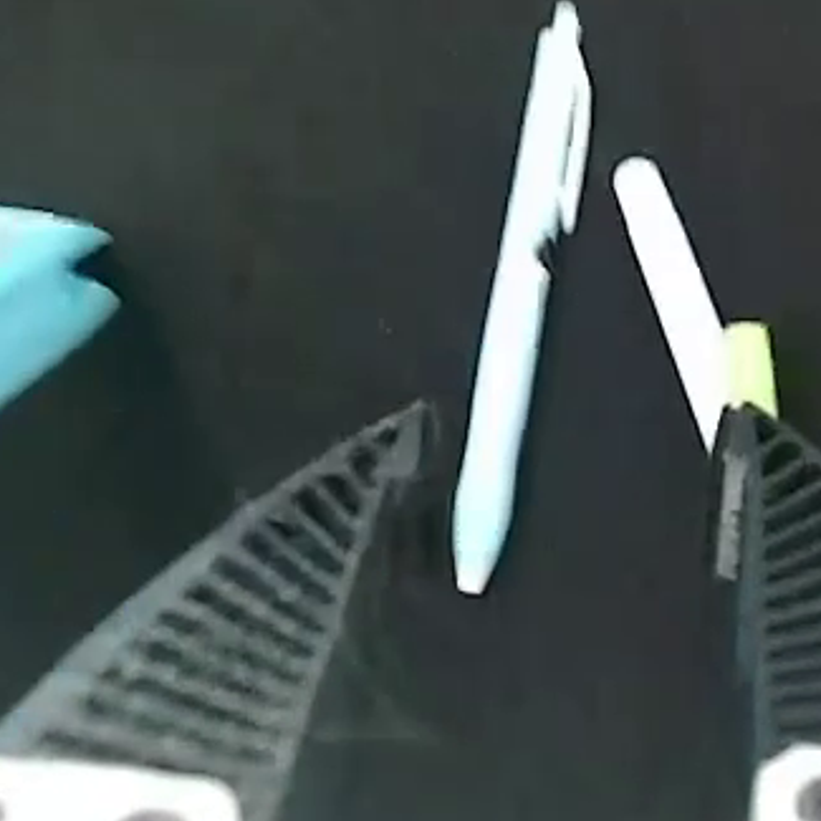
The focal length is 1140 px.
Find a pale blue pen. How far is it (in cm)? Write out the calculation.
Pixel: (551, 152)
Edges: (470, 591), (578, 18)
Size in pixels = √((578 − 470)² + (591 − 18)²) = 583 px
Actual size ≈ 14.1 cm
Distance = focal length × actual size / size in pixels = 1140 × 14.1 / 583 = 27.6 cm
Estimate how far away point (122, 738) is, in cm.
8.2
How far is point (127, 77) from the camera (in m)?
0.288
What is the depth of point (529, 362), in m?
0.253
